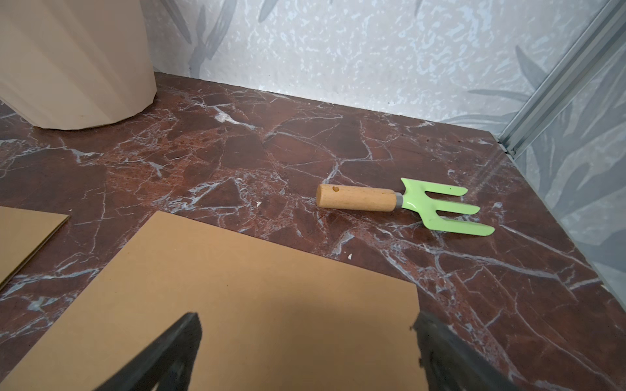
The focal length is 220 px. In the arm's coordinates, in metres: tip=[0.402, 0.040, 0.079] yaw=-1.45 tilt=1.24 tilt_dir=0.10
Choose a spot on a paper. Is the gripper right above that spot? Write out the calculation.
Paper: pixel (307, 321)
Going straight down, the gripper lands at: (297, 358)
Gap right in the image ≈ 0.007 m
Gap up in the image ≈ 0.021 m
Image right, in the arm's axes = (cos(yaw), sin(yaw)) = (cos(-1.45), sin(-1.45)) = (0.121, -0.993)
Image up, in the arm's axes = (-sin(yaw), cos(yaw)) = (0.993, 0.121)
Move = gap right × image right + gap up × image up = 0.007 × (0.121, -0.993) + 0.021 × (0.993, 0.121) = (0.022, -0.004) m
New position = tip + move = (0.402, 0.040) + (0.022, -0.004) = (0.424, 0.036) m
Length of the move = √(0.022² + (-0.004)²) = 0.022 m
Lined up (within 0.02 m)? 0.022 ≥ 0.02, so no
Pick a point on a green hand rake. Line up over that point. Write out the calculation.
Green hand rake: pixel (335, 196)
Going straight down, the gripper lands at: (297, 358)
Gap right in the image ≈ 0.031 m
Gap up in the image ≈ 0.121 m
Image right, in the arm's axes = (cos(yaw), sin(yaw)) = (cos(-1.45), sin(-1.45)) = (0.121, -0.993)
Image up, in the arm's axes = (-sin(yaw), cos(yaw)) = (0.993, 0.121)
Move = gap right × image right + gap up × image up = 0.031 × (0.121, -0.993) + 0.121 × (0.993, 0.121) = (0.124, -0.016) m
New position = tip + move = (0.402, 0.040) + (0.124, -0.016) = (0.526, 0.024) m
Length of the move = √(0.124² + (-0.016)²) = 0.125 m
Lined up before moving (within 0.02 m)? 0.125 ≥ 0.02, so no
